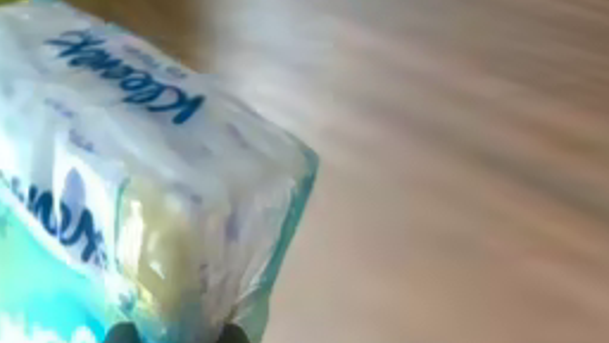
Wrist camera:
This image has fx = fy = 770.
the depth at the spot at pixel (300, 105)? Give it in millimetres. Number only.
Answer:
190
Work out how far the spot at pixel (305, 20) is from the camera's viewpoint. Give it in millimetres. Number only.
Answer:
180
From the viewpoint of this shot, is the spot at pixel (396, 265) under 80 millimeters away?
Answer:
no
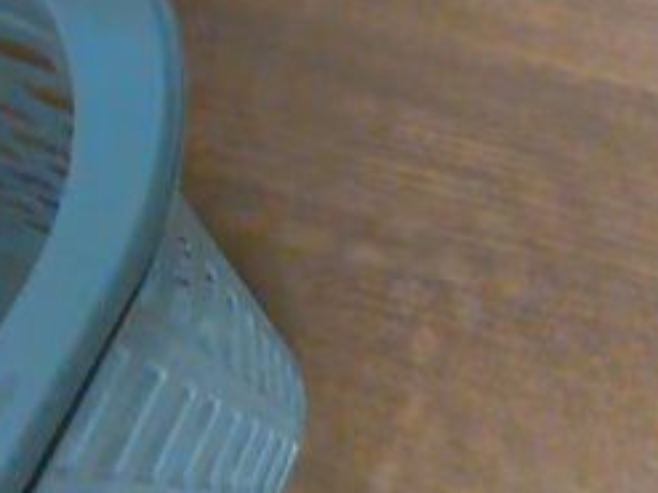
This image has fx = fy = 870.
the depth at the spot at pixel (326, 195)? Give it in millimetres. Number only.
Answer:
472
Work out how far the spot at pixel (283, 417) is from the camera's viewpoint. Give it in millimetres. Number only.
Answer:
373
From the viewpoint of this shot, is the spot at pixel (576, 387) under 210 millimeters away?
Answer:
no
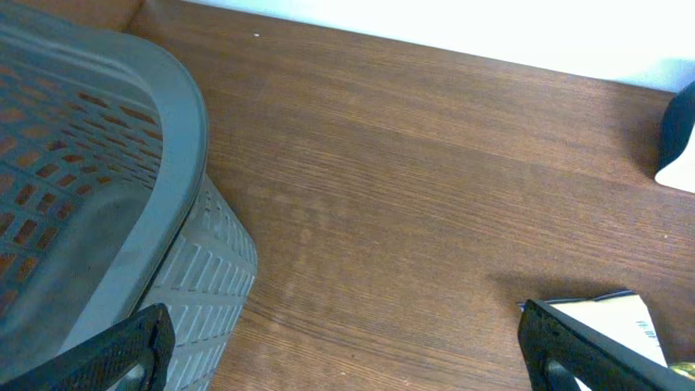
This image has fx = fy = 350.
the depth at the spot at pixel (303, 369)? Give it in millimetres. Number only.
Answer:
378
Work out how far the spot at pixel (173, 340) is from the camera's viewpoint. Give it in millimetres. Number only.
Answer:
97
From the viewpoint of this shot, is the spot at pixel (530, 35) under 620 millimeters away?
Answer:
yes
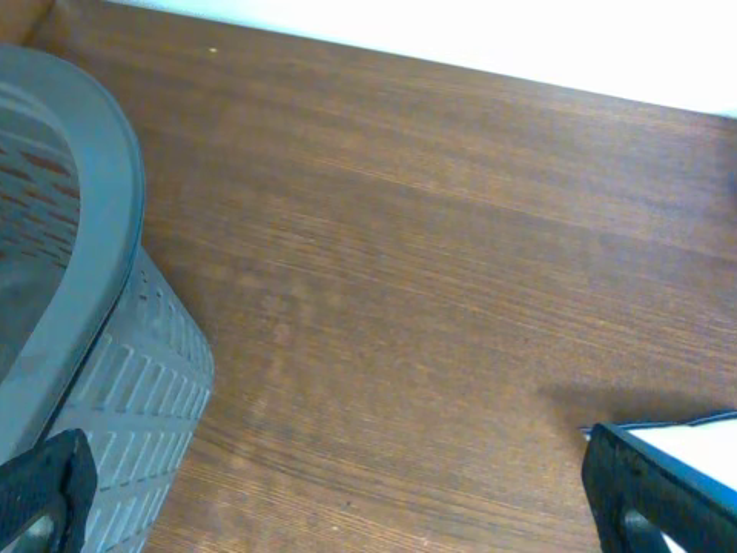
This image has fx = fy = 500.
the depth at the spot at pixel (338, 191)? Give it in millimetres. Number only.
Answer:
473
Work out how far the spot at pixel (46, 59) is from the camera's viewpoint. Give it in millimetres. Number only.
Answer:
162
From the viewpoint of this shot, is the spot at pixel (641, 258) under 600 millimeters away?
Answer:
yes
